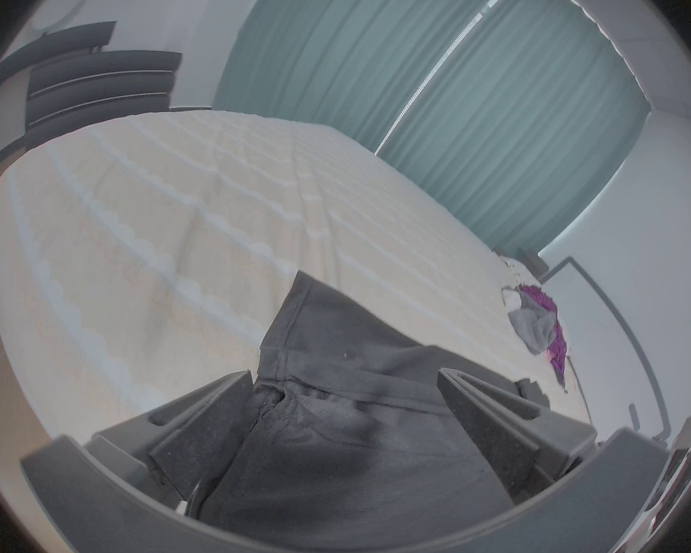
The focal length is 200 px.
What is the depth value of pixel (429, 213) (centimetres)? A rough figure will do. 75 cm
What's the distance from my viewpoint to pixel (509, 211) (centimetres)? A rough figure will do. 133 cm
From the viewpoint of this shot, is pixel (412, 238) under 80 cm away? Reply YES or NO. YES
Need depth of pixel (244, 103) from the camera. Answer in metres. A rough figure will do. 1.36 m
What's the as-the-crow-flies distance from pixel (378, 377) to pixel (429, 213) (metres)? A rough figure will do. 0.75 m
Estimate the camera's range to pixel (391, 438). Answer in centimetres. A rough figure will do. 12 cm
